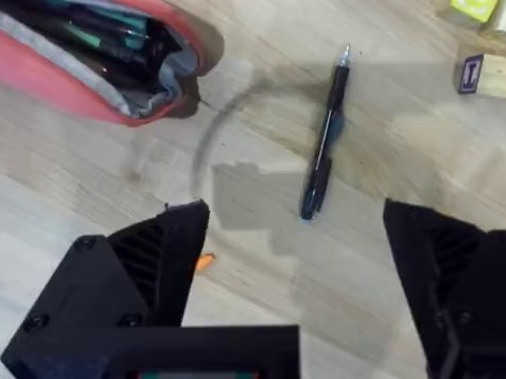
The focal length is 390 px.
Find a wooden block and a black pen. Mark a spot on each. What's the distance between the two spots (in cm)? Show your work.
Wooden block: at (491, 72), depth ≈ 28.4 cm
Black pen: at (334, 119), depth ≈ 30.9 cm
Gap in the image plane ≈ 11.7 cm
Depth gap = 30.9 - 28.4 = 2.5 cm
Distance = √(gap in the image plane² + depth gap²) = √(11.7² + 2.5²) = 12.0 cm
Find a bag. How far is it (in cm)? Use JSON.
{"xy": [8, 51], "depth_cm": 22.5}
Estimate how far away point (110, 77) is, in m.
0.273
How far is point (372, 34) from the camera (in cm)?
30.4
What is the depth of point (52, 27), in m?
0.263
